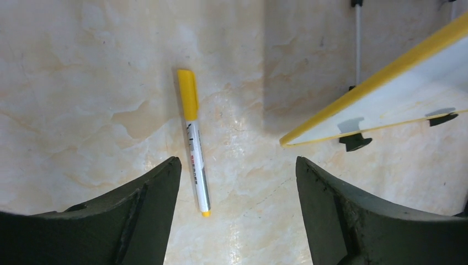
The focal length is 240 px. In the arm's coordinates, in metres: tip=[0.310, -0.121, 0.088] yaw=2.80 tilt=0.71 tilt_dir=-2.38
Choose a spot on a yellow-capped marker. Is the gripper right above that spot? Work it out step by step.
Yellow-capped marker: at (194, 143)
Going straight down, the gripper lands at: (207, 133)
Offset right in the picture ≈ -0.014 m
Offset up in the picture ≈ -0.005 m
Picture right, in the arm's axes = (cos(yaw), sin(yaw)) = (cos(2.80), sin(2.80)) = (-0.942, 0.335)
Picture up, in the arm's axes = (-sin(yaw), cos(yaw)) = (-0.335, -0.942)
Move = offset right × picture right + offset up × picture up = -0.014 × (-0.942, 0.335) + (-0.005) × (-0.335, -0.942) = (0.015, 0.000) m
New position = tip + move = (0.310, -0.121) + (0.015, 0.000) = (0.325, -0.121) m
Length of the move = √(0.015² + 0.000²) = 0.015 m
Lined up (within 0.02 m)? 0.015 < 0.02, so yes
